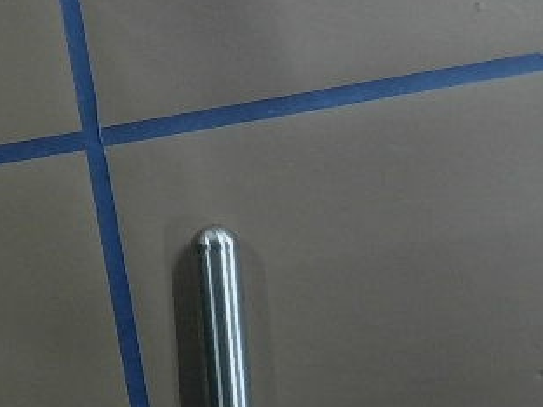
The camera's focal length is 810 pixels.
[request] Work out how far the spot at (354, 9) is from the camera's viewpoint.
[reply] 41.9 centimeters.
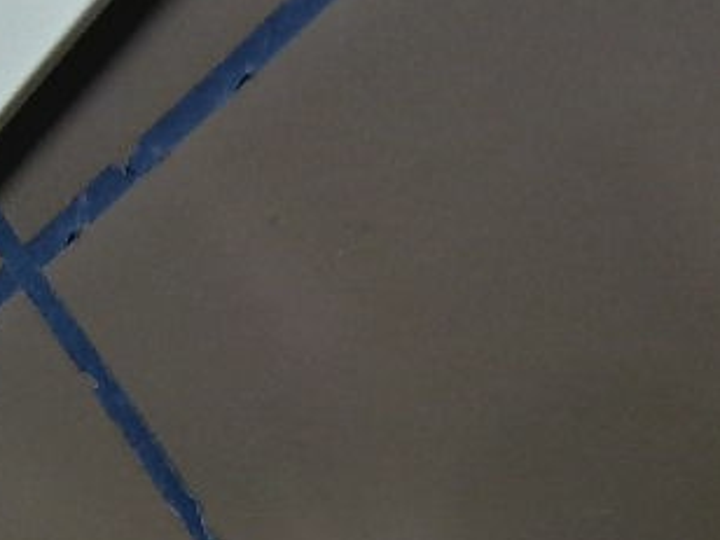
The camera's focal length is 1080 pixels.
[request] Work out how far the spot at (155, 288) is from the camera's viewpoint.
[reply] 33.2 centimeters.
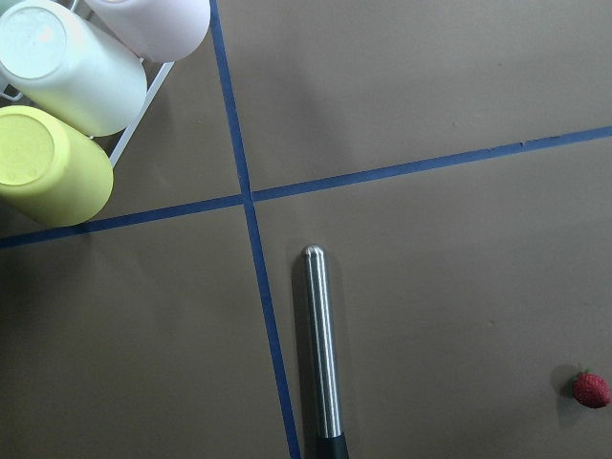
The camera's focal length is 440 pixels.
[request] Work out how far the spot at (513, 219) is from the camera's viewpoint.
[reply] 42.1 centimeters.
